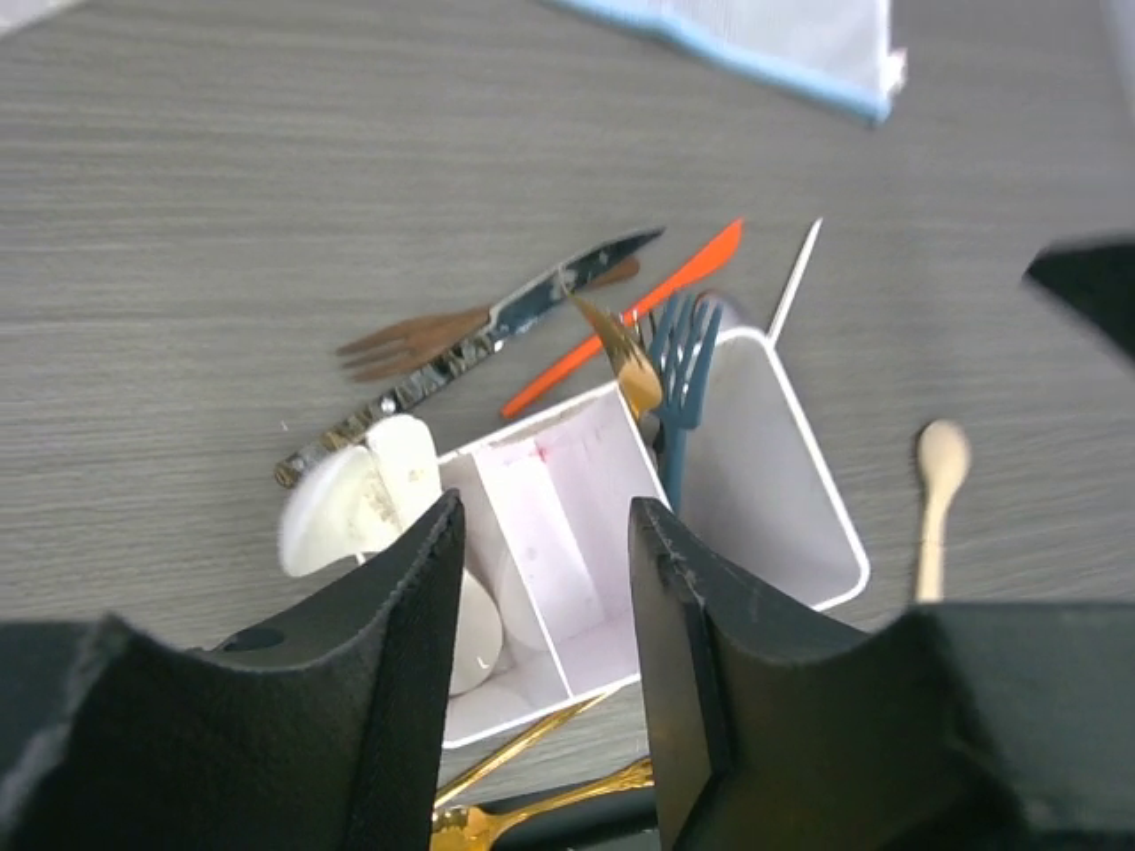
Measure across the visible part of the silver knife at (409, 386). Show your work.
Real span ≈ 22.3 cm
Opposite edges: (277, 478), (637, 231)
Span in pixels = sqrt((637 - 277)^2 + (478 - 231)^2) = 437 px
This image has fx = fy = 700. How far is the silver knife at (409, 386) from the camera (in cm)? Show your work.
Depth = focal length * real span / span in pixels = 700 * 22.3 / 437 = 35.7 cm
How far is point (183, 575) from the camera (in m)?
0.289
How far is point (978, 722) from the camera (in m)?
0.034
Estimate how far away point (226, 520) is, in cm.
29.8
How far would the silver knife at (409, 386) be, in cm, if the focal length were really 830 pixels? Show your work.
Depth = focal length * real span / span in pixels = 830 * 22.3 / 437 = 42.4 cm
